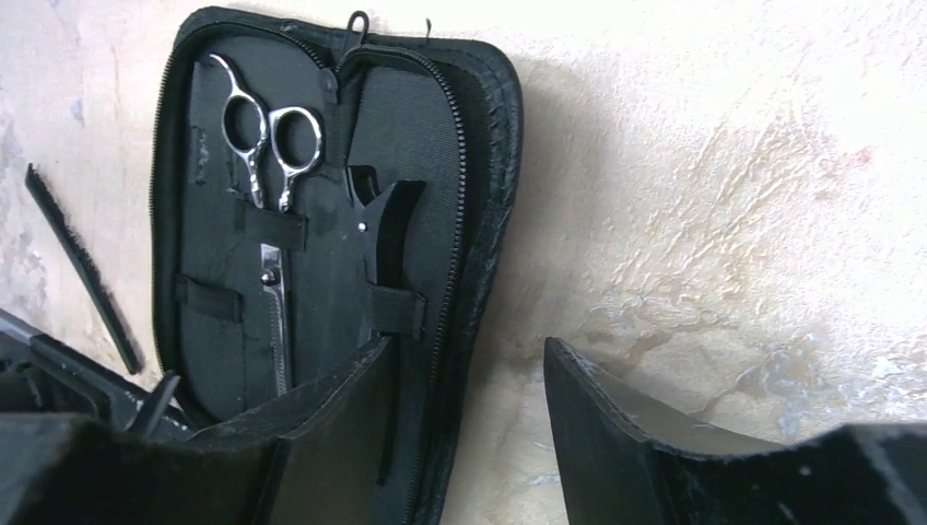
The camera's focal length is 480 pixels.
[request] Would the black comb at 82,264 appear on the right or left if this photo were shown mirrored?
[reply] Right.
[request] To give the black clip at 376,234 more sideways clearance from the black comb at 82,264, which way should the black clip at 376,234 be slid in the image, left or right?
[reply] Right.
[request] First claim: the black clip at 376,234 is closer to the camera than the black comb at 82,264. Second claim: the black comb at 82,264 is closer to the camera than the black clip at 376,234. Which should be rejected, the first claim or the second claim?
[reply] The second claim.
[request] If a sensor reports each object's distance from the lens in meters, which reading would be lower, the black clip at 376,234 or the black comb at 82,264?
[reply] The black clip.
